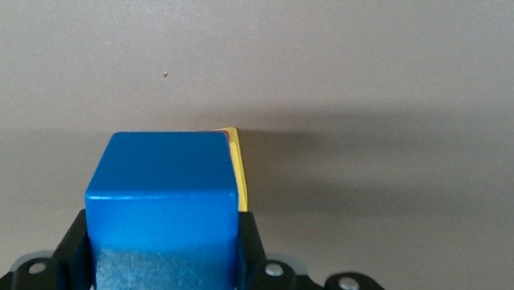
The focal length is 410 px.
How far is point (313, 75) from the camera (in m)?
0.287
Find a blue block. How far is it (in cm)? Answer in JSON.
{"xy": [162, 195], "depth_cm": 13.0}
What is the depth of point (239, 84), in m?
0.292
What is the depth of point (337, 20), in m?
0.282
